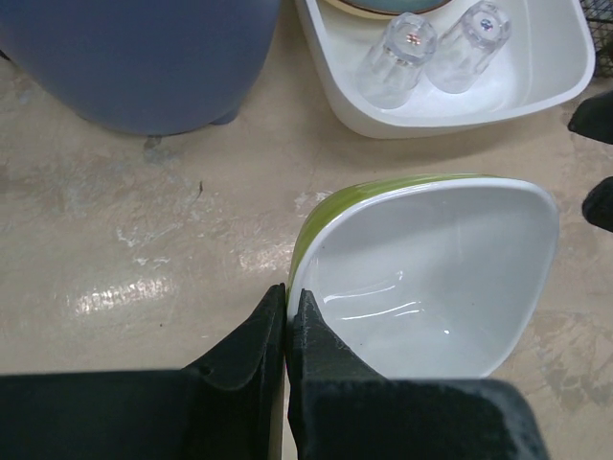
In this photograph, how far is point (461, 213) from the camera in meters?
0.151

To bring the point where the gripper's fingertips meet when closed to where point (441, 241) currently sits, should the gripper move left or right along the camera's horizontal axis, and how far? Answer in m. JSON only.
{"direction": "right", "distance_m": 0.064}

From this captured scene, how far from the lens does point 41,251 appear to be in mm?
304

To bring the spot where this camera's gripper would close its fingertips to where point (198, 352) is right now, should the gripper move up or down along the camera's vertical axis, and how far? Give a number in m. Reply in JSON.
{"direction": "down", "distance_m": 0.076}

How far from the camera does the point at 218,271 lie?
328 millimetres

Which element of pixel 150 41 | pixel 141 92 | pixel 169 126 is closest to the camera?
pixel 150 41

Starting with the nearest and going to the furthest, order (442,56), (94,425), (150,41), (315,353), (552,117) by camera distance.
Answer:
1. (94,425)
2. (315,353)
3. (150,41)
4. (442,56)
5. (552,117)

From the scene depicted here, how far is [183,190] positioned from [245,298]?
0.112 metres

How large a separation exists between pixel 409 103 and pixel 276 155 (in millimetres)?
157

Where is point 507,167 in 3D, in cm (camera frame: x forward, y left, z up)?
(40.7, -21.4, 7.2)

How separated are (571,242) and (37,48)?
19.31 inches

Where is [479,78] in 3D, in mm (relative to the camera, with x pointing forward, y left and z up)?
(418, -188, 175)

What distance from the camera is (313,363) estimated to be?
0.250ft

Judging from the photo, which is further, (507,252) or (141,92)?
(141,92)

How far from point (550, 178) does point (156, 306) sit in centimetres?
42.9

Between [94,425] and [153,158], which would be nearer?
[94,425]

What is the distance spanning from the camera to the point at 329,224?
109mm

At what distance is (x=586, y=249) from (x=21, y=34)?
1.690 feet

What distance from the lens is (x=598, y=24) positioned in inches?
16.43

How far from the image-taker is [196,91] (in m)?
0.261

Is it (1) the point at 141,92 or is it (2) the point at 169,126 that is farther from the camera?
(2) the point at 169,126

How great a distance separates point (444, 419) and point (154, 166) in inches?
13.74

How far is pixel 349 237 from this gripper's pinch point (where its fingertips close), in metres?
0.033

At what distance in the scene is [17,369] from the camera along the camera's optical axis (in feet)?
0.936

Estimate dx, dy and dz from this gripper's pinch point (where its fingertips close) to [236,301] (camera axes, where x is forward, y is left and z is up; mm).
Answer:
(178, 59, -35)

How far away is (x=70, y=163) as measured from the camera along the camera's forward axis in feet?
1.054

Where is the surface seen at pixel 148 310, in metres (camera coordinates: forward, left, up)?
(0.311, 0.137, -0.064)
